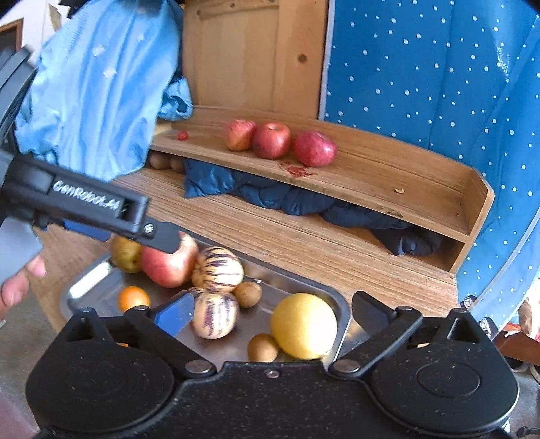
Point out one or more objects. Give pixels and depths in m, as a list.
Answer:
- wooden shelf (387, 182): 0.371 m
- yellow round fruit (303, 326): 0.191 m
- dark blue cloth (287, 199): 0.401 m
- red stain (299, 170): 0.383 m

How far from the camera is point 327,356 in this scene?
195mm

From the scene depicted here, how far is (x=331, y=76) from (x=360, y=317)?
38.9cm

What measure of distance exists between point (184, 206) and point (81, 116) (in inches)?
12.49

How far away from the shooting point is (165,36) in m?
0.423

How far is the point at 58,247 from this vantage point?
0.298m

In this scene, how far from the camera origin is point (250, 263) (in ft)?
0.957

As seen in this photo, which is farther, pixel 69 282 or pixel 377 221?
pixel 377 221

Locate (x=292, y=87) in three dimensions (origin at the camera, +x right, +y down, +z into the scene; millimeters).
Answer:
(35, -260, 399)

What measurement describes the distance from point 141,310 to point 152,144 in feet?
1.651

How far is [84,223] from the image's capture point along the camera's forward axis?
0.097 meters

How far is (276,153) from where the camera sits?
398mm

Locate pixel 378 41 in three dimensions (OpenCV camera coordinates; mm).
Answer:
(158, -288, 274)

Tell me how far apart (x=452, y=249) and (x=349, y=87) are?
0.298 m

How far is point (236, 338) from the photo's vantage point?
22.6cm

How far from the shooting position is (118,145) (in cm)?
45.6

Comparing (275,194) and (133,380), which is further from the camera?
(275,194)

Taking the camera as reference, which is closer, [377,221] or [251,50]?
[377,221]
